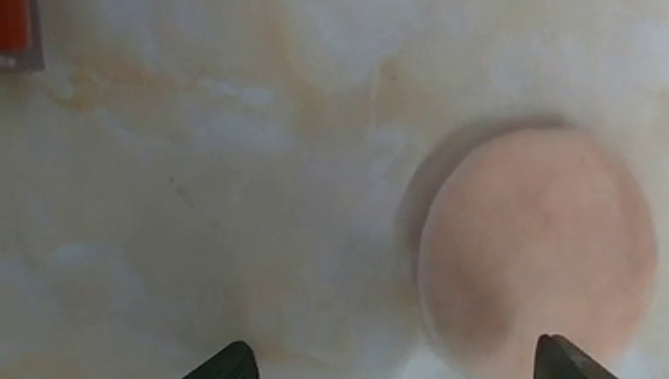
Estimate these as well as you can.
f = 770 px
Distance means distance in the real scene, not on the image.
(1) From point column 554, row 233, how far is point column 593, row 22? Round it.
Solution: 2 inches
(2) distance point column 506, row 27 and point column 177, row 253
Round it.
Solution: 3 inches
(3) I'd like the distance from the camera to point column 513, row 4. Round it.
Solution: 6 inches
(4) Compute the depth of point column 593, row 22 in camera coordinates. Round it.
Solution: 7 inches
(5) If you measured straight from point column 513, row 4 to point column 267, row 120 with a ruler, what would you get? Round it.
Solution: 2 inches
